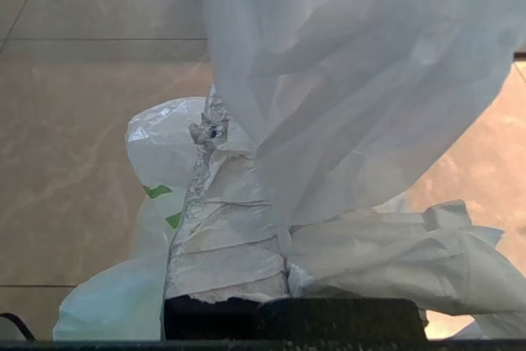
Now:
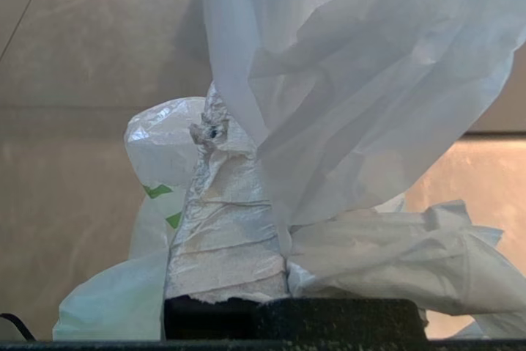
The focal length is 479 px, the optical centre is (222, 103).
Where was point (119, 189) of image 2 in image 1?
[132, 99]
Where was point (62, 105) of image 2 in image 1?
[81, 38]
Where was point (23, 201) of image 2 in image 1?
[52, 108]
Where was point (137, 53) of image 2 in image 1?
out of view
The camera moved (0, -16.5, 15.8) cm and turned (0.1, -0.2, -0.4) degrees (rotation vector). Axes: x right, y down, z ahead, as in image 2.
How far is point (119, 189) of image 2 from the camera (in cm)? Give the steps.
Same point in image 1: (132, 99)
Lens distortion: small
Corrected for the turn = (132, 99) rotated by (-0.1, 0.2, 0.4) degrees = (134, 99)
Parallax in y = 99 - 189 = -90 px
Pixels from centre = 99 - 103 = -4 px
Depth = (focal length × move down - pixels from centre × move ahead) / parallax = (479 × (-16.5) - (-4) × 15.8) / (-90) = (-7903.5 - (-63.2)) / (-90) = -7840.3 / (-90) = 87.1 cm
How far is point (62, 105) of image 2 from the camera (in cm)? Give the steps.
Same point in image 1: (81, 38)
Lens distortion: small
Corrected for the turn = (81, 38) rotated by (-0.1, 0.2, 0.4) degrees = (83, 38)
Parallax in y = 38 - 105 = -67 px
Pixels from centre = 38 - 103 = -65 px
Depth = (focal length × move down - pixels from centre × move ahead) / parallax = (479 × (-16.5) - (-65) × 15.8) / (-67) = (-7903.5 - (-1027)) / (-67) = -6876.5 / (-67) = 102.6 cm
